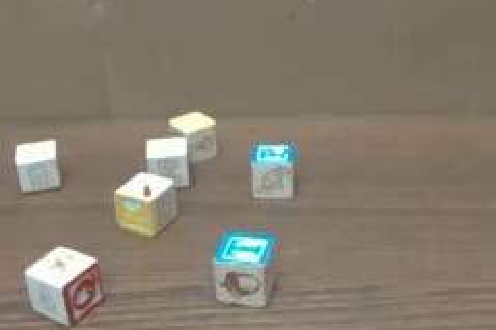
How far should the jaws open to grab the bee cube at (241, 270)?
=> 3.3cm
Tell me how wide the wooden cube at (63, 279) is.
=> 4.7cm
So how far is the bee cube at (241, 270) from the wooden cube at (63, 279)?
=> 10.0cm
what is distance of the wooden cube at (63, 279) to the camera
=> 37.7cm
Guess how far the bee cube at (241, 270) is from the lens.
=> 38.4cm
